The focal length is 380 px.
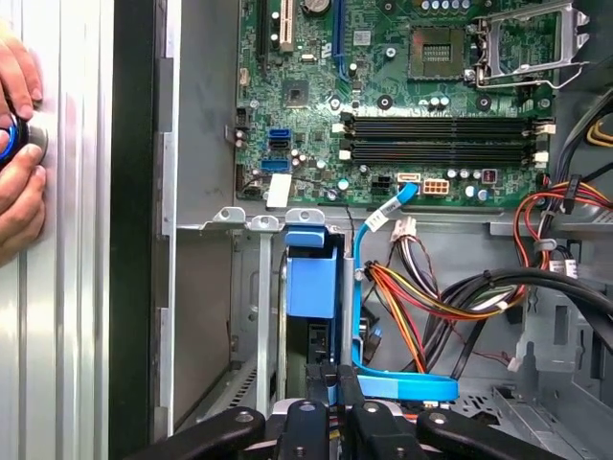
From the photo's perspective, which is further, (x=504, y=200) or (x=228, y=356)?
(x=228, y=356)

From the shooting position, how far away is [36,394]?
0.361 meters

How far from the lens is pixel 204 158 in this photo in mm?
257

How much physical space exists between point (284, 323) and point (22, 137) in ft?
1.035

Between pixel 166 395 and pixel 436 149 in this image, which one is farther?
pixel 436 149

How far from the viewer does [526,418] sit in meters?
0.266

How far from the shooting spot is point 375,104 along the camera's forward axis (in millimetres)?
298

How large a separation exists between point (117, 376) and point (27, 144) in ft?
0.932

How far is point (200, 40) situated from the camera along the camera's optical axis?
9.63 inches

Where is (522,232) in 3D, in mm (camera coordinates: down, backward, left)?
(-2, -284, -163)

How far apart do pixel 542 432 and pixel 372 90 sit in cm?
27.0

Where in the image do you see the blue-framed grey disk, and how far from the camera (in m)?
[311, 279], 0.167 m

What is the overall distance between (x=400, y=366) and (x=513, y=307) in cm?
10.2

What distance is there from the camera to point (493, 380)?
0.307m

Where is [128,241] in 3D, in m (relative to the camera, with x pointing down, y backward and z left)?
(0.002, -0.159, 0.075)

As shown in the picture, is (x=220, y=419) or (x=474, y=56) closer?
(x=220, y=419)

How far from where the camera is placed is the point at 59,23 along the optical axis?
0.346m

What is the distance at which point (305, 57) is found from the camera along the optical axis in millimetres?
299
